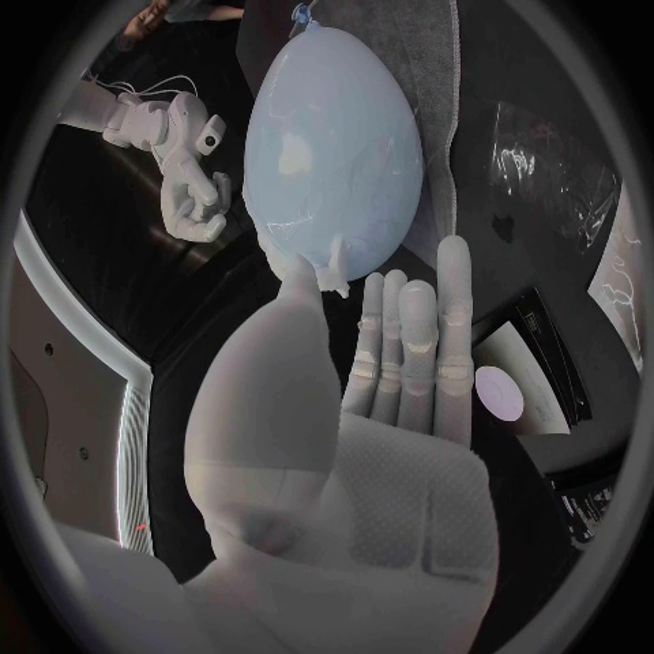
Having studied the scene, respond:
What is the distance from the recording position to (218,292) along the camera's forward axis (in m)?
1.201

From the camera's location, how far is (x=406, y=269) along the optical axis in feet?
0.925

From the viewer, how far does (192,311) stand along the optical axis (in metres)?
1.197

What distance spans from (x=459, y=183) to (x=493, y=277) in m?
0.092

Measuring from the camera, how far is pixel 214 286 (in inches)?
47.32

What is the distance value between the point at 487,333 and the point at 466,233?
0.107 metres

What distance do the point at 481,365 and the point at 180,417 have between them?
139.3 centimetres

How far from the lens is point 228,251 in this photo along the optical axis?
113.4 centimetres

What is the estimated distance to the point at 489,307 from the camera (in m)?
0.178

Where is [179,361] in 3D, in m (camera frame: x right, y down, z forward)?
(-1.106, 0.202, 1.083)

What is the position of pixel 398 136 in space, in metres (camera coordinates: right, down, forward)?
(0.049, -0.108, 0.099)

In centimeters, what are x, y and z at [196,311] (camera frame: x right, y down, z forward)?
(-101.6, -9.9, 119.7)

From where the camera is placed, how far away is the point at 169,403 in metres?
0.956

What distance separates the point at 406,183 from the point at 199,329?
1417 millimetres

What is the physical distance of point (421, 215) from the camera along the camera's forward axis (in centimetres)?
19.8

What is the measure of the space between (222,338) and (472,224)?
1173mm

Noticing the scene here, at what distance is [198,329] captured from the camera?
3.726ft

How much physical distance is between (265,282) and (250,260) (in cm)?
27.8
